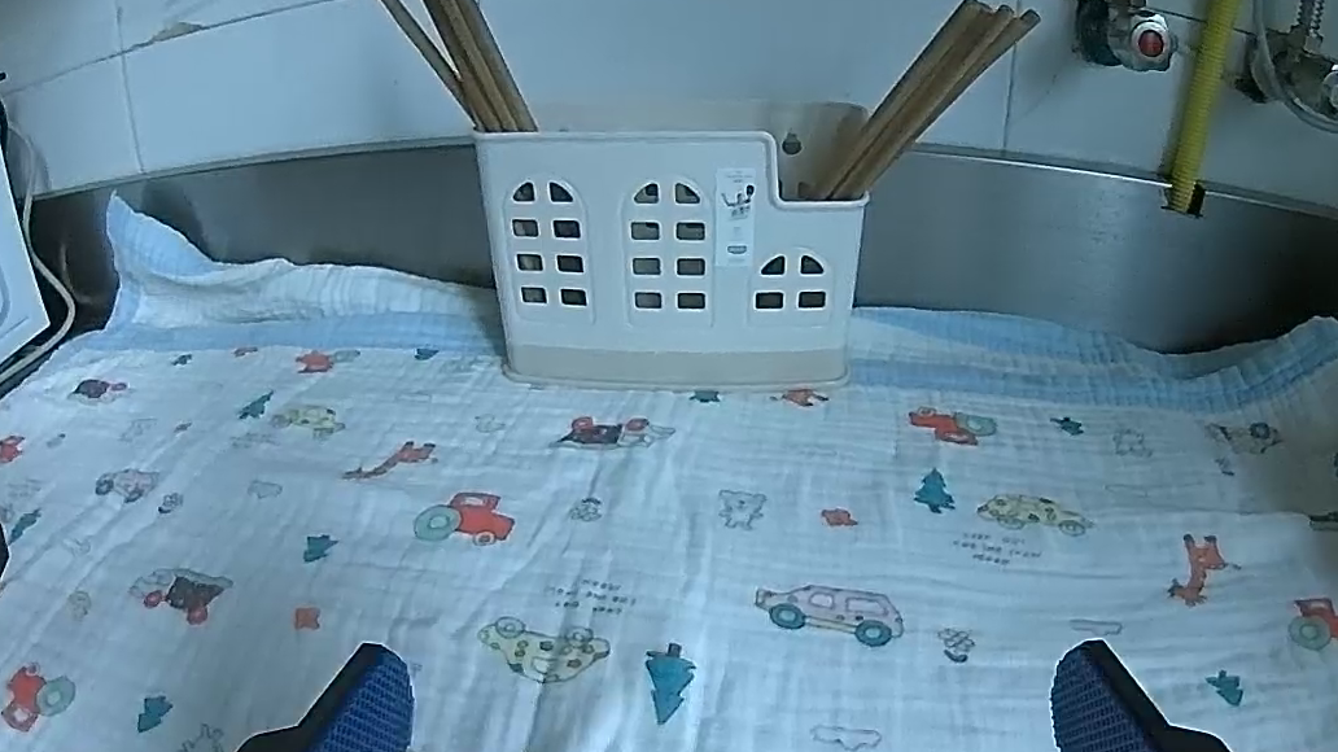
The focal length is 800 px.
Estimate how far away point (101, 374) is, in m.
0.444
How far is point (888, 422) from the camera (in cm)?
40.1
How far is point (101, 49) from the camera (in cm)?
44.2
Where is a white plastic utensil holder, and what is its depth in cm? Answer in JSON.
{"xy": [672, 253], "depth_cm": 38.2}
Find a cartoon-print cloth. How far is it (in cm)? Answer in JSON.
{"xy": [730, 584], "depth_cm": 30.5}
